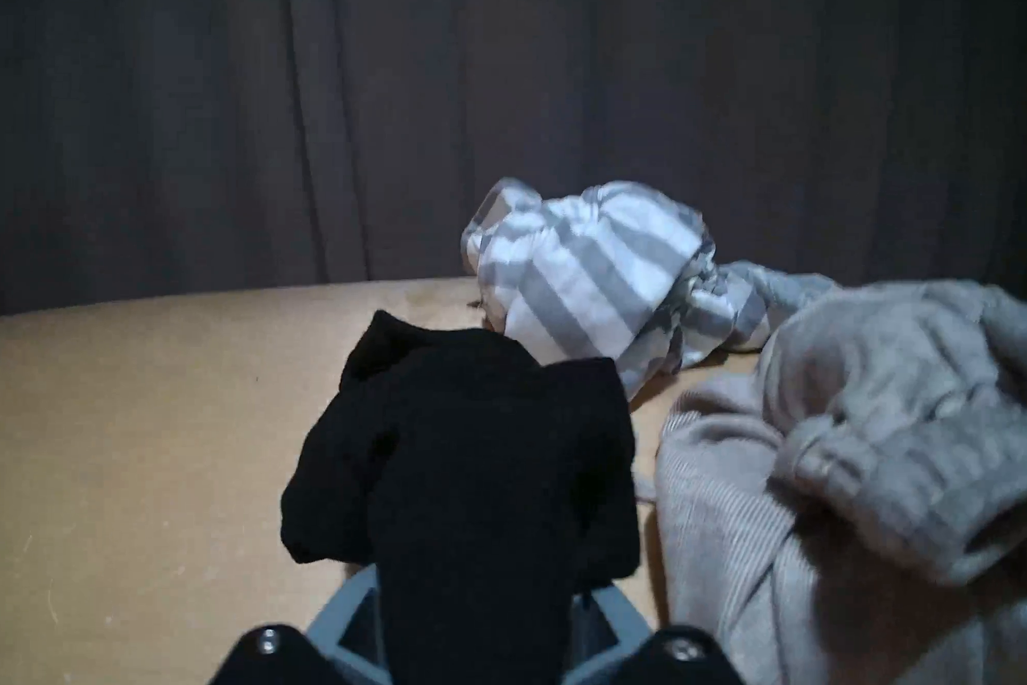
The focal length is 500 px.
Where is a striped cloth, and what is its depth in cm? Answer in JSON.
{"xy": [611, 272], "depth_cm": 22.8}
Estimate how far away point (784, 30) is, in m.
0.800
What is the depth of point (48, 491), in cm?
20.8
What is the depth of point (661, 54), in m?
0.827
